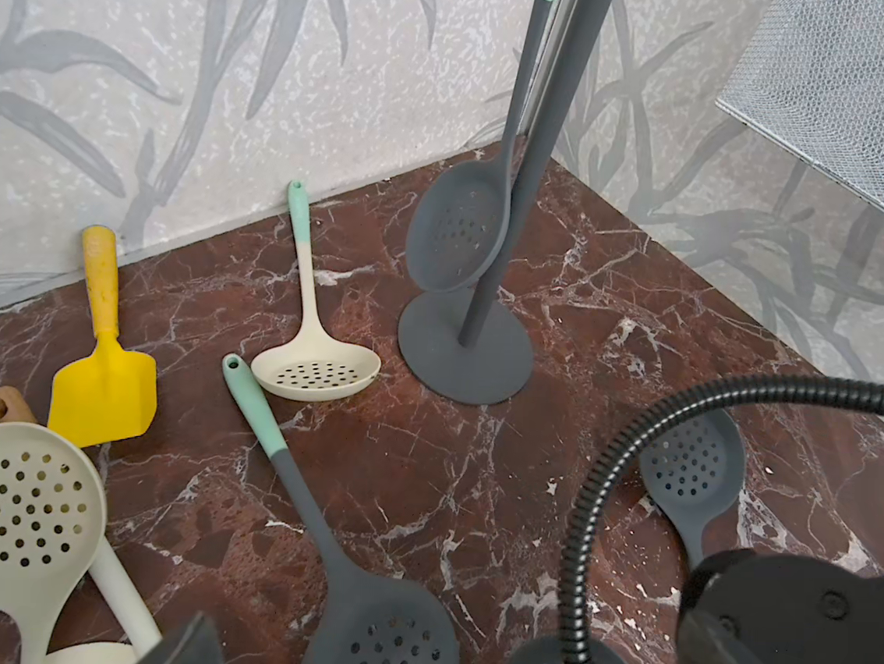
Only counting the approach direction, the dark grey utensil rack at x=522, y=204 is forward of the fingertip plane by 341 mm.
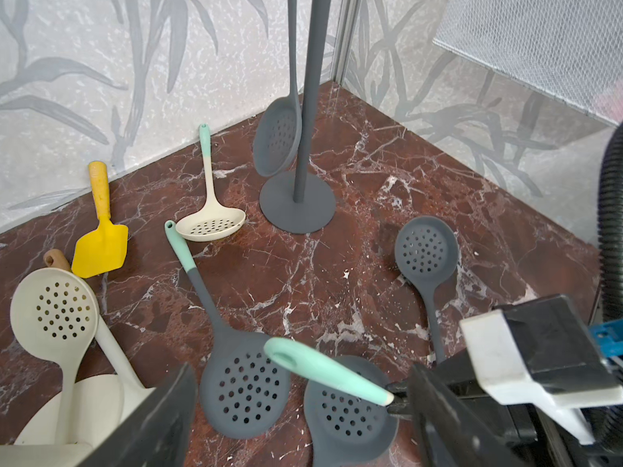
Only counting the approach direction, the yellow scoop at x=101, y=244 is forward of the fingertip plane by 275 mm.
